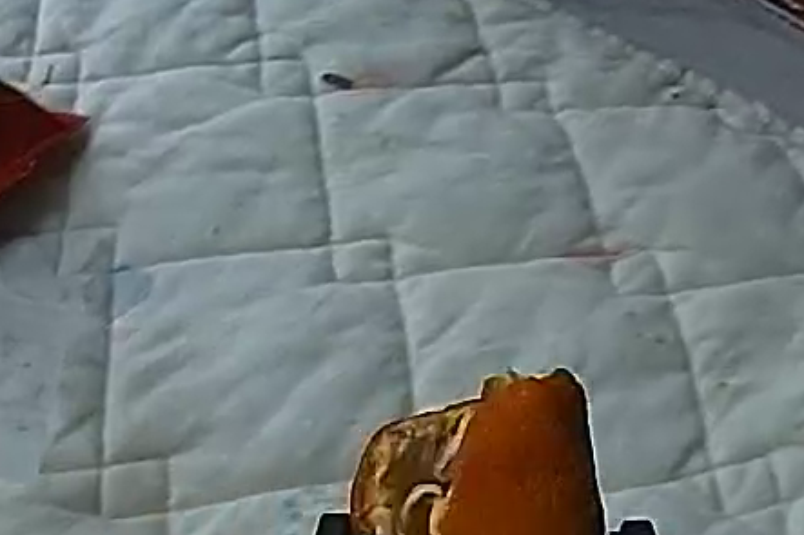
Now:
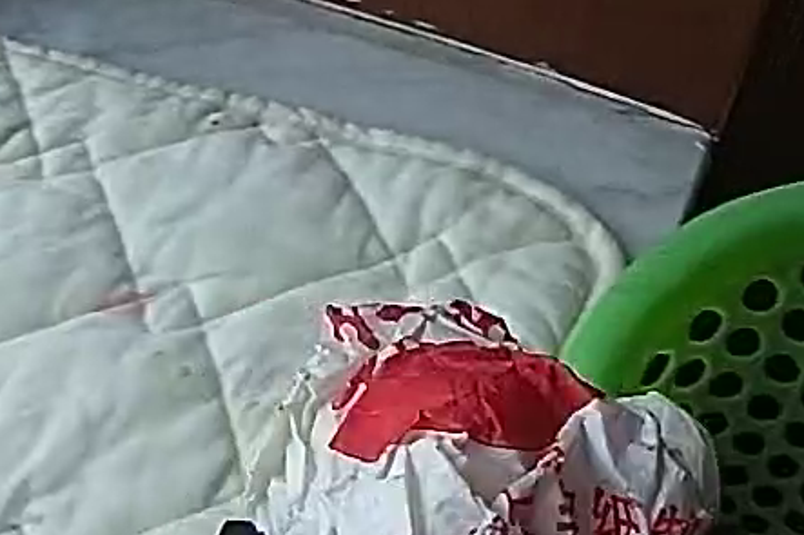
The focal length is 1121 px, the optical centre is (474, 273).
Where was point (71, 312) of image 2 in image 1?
[538, 253]
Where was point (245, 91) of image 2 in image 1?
[701, 71]
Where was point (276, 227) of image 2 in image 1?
[746, 214]
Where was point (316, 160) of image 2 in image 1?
[775, 156]
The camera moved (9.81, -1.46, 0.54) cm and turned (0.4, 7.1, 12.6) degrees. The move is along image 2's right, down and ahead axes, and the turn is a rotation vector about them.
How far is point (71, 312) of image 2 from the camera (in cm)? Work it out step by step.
Match in image 1: (538, 253)
Lens distortion: too large to triangulate
Depth ≈ 32.1 cm
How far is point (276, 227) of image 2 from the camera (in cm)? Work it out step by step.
Match in image 1: (746, 214)
Lens distortion: small
With the camera's turn undone = (746, 214) rotated by (-0.4, -7.1, -12.6) degrees = (585, 181)
Disparity in x = 585 - 276 = 309 px
Pixels from centre = 585 - 474 = 111 px
Depth = (focal length · move right - pixels from centre · move ahead) / disparity = (1121 · 9.81 - 111 · 0.54) / 309 = (10997.01 - 59.94) / 309 = 10937.07 / 309 = 35.4 cm
